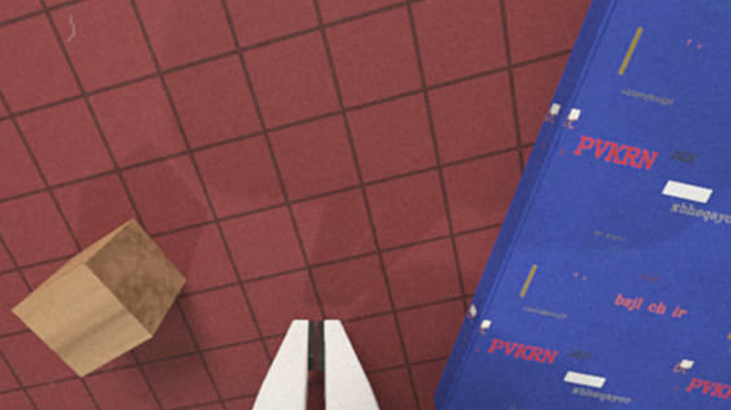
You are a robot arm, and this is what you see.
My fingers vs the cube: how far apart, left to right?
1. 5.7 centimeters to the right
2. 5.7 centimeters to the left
2.
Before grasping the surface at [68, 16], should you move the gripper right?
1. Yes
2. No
2.
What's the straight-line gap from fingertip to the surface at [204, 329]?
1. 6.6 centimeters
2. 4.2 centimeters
2.
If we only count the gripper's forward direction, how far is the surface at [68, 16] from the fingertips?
0.8 centimeters.
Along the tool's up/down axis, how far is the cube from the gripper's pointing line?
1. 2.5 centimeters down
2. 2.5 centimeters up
2.
